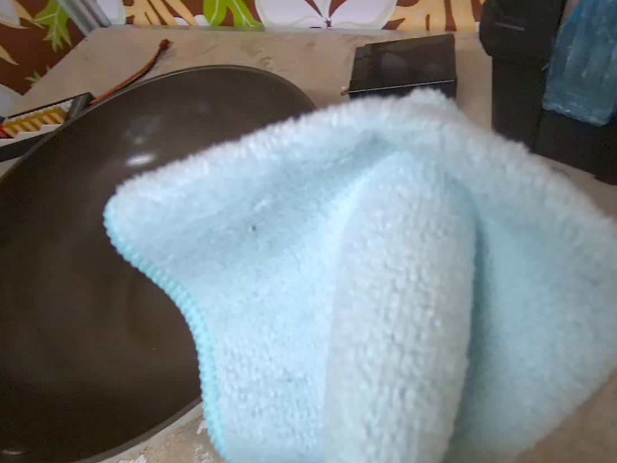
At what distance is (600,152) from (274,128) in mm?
292

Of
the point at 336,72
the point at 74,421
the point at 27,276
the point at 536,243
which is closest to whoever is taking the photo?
the point at 536,243

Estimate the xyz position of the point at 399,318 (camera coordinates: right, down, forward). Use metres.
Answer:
(0.016, 0.014, 0.063)

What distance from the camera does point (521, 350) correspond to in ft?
0.208

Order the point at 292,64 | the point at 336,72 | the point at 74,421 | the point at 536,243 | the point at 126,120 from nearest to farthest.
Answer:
the point at 536,243 < the point at 74,421 < the point at 126,120 < the point at 336,72 < the point at 292,64

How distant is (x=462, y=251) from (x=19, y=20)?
873 millimetres

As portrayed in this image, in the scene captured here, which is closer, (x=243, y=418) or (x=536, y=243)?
(x=536, y=243)

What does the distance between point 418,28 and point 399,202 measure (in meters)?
0.514

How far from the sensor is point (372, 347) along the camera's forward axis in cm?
6.4

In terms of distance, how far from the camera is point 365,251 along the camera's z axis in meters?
0.069

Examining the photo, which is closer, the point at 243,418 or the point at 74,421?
the point at 243,418

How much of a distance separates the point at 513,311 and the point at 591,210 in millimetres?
21

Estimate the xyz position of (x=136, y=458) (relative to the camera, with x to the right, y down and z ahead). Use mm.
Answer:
(-121, 155, 290)

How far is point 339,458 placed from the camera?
2.52 inches

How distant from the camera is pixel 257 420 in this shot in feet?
0.315

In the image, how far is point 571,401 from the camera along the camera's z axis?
0.207 feet

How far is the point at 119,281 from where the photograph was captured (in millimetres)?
370

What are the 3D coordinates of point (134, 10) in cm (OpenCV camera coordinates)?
(-29.3, -35.8, 73.7)

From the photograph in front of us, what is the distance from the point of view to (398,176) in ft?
0.222

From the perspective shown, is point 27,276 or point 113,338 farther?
point 27,276

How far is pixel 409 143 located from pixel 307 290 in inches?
1.48

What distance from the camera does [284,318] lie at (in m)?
0.090

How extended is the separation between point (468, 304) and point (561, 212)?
22 millimetres
